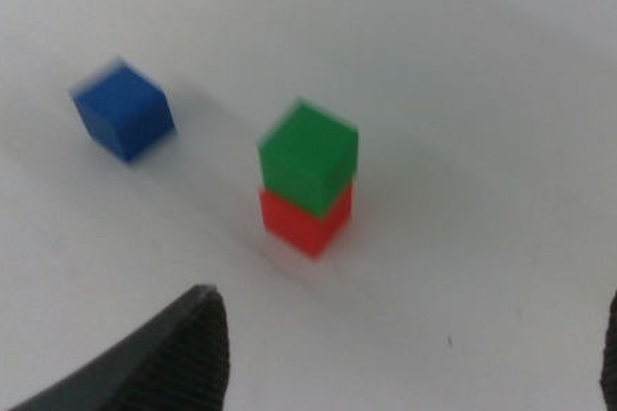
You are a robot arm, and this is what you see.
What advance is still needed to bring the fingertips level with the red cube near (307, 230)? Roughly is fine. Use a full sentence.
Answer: Along where the gripper points, the separation between its tips and the red cube near (307, 230) is 31 cm.
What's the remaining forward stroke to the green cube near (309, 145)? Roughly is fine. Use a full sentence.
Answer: The fingertips would come level with the green cube near (309, 145) after a forward move of 28 cm.
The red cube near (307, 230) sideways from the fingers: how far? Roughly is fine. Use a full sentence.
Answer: The off-center distance of the red cube near (307, 230) from the gripper centerline is 6 cm left.
